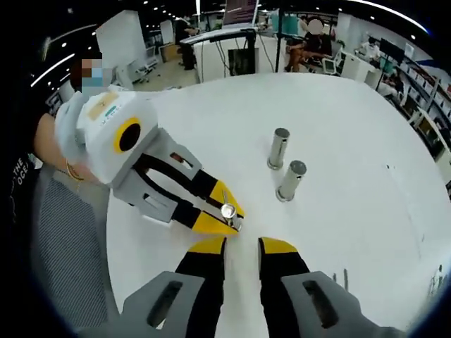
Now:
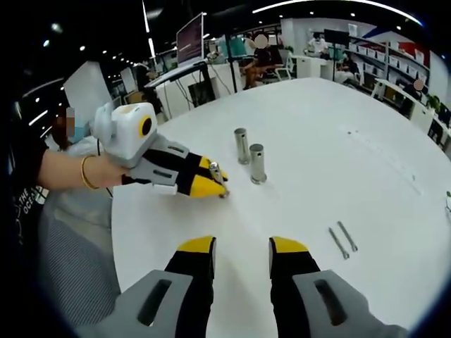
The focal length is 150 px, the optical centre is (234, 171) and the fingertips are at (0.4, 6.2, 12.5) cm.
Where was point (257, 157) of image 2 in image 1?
[295, 178]
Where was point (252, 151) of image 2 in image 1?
[293, 170]
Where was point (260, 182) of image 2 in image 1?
[285, 200]
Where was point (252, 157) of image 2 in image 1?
[289, 174]
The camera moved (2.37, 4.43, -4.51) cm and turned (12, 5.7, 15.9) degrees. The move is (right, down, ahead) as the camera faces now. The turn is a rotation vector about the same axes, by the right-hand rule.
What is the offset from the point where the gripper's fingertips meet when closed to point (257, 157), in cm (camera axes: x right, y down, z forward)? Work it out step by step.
Same point in image 1: (295, 178)
Lens distortion: small
Corrected for the turn = (295, 178) rotated by (-12, -5.7, -15.9) degrees = (283, 194)
Shift in y = 194 - 157 = 37 px
Pixels from centre = 194 - 171 = 23 px
Depth = (focal length × move down - pixels from centre × move ahead) / shift = (150 × 4.43 - 23 × (-4.51)) / 37 = (664.5 - (-103.73)) / 37 = 768.23 / 37 = 20.8 cm
Right of the camera ≈ 3.1 cm
Down from the camera ≈ -2.1 cm
Offset = (right, down, depth) - fingertips = (3.1, -2.1, 20.8) - (0.4, 6.2, 12.5) = (2.7, -8.3, 8.3) cm
If I closed now, would that point be between the fingertips? no
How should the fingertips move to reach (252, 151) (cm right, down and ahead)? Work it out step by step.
Same point in image 1: (293, 170)
Lens distortion: small
Corrected for the turn = (293, 170) rotated by (-12, -5.7, -15.9) degrees = (279, 187)
Shift in y = 187 - 151 = 36 px
Pixels from centre = 187 - 171 = 16 px
Depth = (focal length × move down - pixels from centre × move ahead) / shift = (150 × 4.43 - 16 × (-4.51)) / 36 = (664.5 - (-72.16)) / 36 = 736.66 / 36 = 20.5 cm
Right of the camera ≈ 2.4 cm
Down from the camera ≈ -2.9 cm
Offset = (right, down, depth) - fingertips = (2.4, -2.9, 20.5) - (0.4, 6.2, 12.5) = (2.0, -9.1, 8.0) cm
If I closed now, would that point be between the fingertips? no
